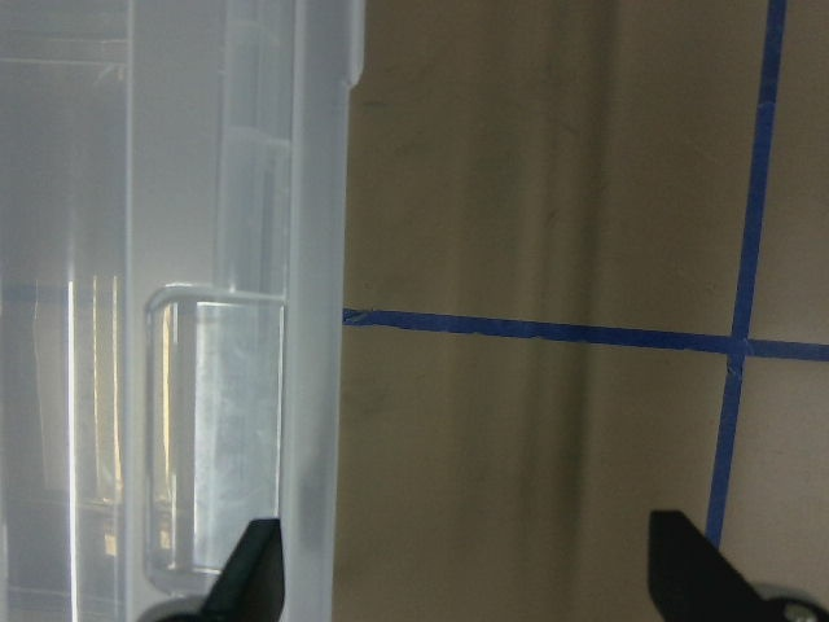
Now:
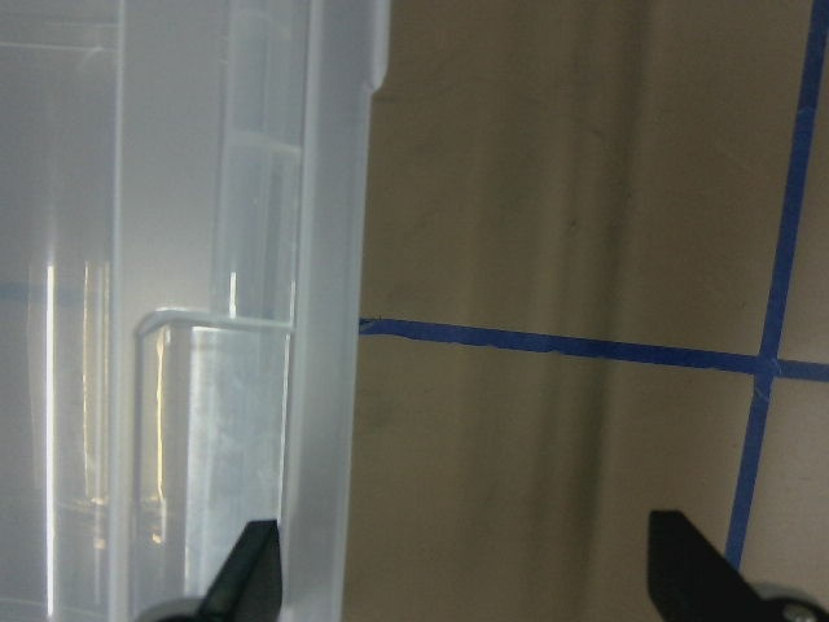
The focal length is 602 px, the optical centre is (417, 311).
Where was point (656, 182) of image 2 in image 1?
[627, 174]
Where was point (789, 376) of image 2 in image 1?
[760, 355]
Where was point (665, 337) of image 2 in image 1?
[641, 321]
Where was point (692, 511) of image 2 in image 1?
[673, 486]
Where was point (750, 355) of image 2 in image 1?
[723, 336]
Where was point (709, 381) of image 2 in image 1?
[684, 361]
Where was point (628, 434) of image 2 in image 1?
[610, 414]
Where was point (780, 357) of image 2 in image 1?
[750, 336]
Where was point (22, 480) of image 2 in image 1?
[33, 473]
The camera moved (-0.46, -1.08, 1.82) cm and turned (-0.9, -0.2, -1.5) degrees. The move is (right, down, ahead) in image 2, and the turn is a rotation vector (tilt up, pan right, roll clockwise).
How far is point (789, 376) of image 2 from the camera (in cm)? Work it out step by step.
Same point in image 1: (760, 355)
Lens distortion: small
With the camera's turn undone = (760, 355) rotated by (0.9, 0.2, 1.5) degrees = (761, 355)
Shift in x = 761 - 789 = -28 px
Pixels from centre = 761 - 417 = 344 px
Depth = (focal length × move right - pixels from centre × move ahead) / shift = (602 × (-0.46) - 344 × 1.82) / (-28) = (-276.92 - 626.08) / (-28) = -903 / (-28) = 32.2 cm
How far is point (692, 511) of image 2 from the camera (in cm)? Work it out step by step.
Same point in image 1: (673, 486)
Lens distortion: small
With the camera's turn undone = (673, 486) rotated by (0.9, 0.2, 1.5) degrees = (670, 483)
Shift in y = 483 - 511 = -28 px
Pixels from centre = 483 - 311 = 172 px
Depth = (focal length × move down - pixels from centre × move ahead) / shift = (602 × (-1.08) - 172 × 1.82) / (-28) = (-650.16 - 313.04) / (-28) = -963.2 / (-28) = 34.4 cm
